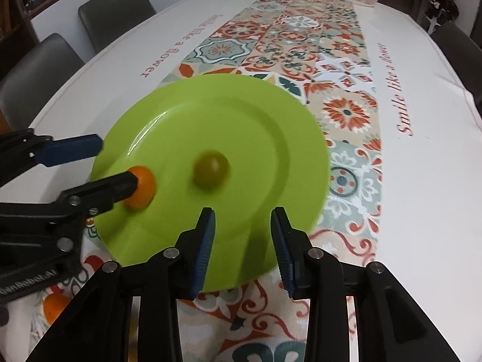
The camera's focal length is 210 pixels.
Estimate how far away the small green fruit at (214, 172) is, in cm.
16.8
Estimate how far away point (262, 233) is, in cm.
13.9
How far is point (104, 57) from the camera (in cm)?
37.0
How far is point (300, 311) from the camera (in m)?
0.116
